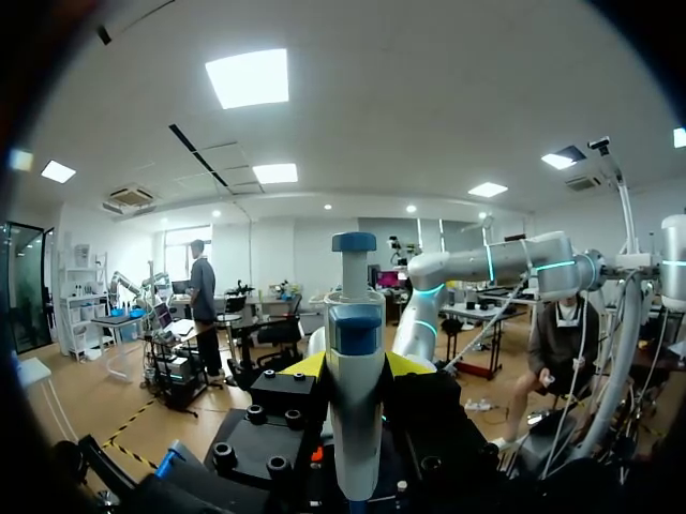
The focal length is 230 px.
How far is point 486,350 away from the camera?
2764mm

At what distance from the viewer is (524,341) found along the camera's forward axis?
8.995 feet

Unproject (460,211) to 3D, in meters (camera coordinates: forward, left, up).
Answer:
(5.114, -2.652, 1.412)

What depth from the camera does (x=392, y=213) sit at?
5.300 metres

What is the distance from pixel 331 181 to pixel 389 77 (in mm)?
2278

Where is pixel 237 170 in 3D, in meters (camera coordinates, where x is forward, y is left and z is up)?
(2.595, 1.580, 1.323)

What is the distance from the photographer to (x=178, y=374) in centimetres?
170.8

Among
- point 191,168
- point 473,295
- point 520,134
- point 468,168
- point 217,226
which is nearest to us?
point 520,134

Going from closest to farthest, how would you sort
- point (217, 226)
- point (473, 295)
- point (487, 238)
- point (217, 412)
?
point (217, 412) < point (473, 295) < point (217, 226) < point (487, 238)

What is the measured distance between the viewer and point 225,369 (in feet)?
7.773

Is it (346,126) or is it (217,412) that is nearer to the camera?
(217,412)

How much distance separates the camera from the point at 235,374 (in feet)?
4.413

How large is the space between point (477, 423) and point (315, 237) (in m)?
4.779

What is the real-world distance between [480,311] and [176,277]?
6.264 meters

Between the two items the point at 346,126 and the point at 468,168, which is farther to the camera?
the point at 468,168

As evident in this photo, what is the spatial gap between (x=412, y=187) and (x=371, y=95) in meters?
2.530

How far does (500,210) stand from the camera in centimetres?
469.0

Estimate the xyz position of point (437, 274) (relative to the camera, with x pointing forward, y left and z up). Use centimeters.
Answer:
(59.6, -23.1, -1.8)

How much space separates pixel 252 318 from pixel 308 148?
9.430ft

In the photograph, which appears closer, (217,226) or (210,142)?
(210,142)

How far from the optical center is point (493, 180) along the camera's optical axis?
3207 millimetres

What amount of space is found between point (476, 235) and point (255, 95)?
657.9 cm

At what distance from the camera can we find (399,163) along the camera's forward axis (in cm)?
286.0
